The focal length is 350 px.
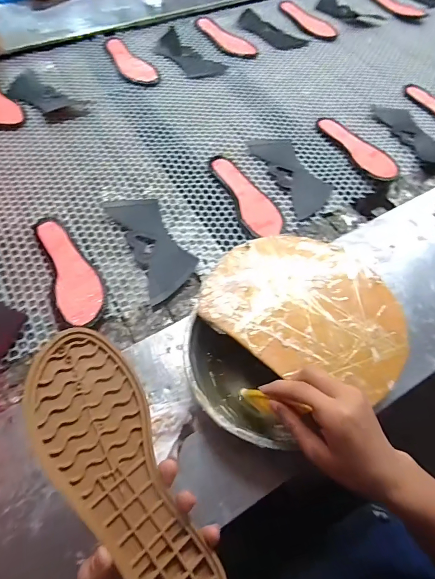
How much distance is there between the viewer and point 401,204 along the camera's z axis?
651 mm

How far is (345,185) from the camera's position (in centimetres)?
66.8

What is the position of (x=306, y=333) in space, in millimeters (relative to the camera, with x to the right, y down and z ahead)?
(103, 51, 407)

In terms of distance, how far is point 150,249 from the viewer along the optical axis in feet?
1.907

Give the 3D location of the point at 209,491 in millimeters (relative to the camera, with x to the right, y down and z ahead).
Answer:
(-8, 220, 382)

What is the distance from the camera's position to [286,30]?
3.206ft

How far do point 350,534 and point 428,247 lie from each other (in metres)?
0.429

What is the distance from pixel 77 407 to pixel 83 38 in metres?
0.998

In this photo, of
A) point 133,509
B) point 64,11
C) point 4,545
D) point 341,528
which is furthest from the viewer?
point 64,11

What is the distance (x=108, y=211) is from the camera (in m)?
0.622

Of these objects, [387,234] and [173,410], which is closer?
[173,410]

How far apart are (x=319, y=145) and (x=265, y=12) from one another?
1.877 feet

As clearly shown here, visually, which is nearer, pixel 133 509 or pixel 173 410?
pixel 133 509

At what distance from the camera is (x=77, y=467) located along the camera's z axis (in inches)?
10.31

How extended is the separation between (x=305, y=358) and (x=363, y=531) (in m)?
0.232

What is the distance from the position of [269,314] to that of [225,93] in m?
0.627

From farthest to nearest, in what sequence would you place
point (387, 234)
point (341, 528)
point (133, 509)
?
point (387, 234) → point (341, 528) → point (133, 509)

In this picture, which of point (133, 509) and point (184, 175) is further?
point (184, 175)

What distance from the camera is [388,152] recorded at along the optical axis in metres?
0.717

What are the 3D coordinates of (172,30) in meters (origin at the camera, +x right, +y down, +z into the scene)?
(-0.119, -0.687, 0.938)

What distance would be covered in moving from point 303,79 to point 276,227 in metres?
0.493

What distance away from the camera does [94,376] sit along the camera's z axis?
294mm

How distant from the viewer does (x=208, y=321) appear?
0.422 meters
